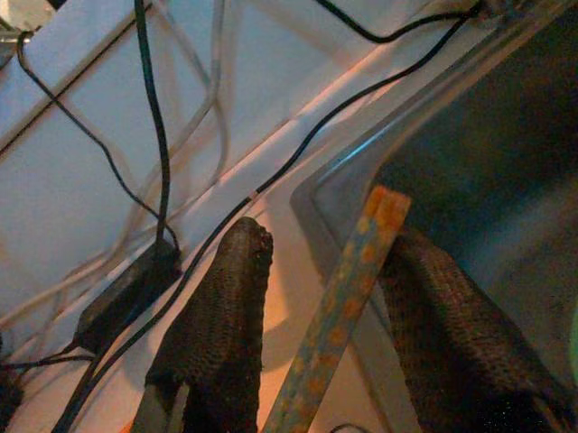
In this picture, how far from the camera is the thin orange-and-blue stick at (347, 299)?
Answer: 8.6cm.
What distance is there between the spot at pixel (5, 87) and the thin orange-and-blue stick at (347, 299)?
Answer: 36.1cm.
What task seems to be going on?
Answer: Gripping or placing a patterned strip
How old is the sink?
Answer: I can't tell the sink's age from the photo.
Range to the spot at pixel (312, 161)?
Answer: 37.4cm.
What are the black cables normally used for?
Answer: Carrying power or signals
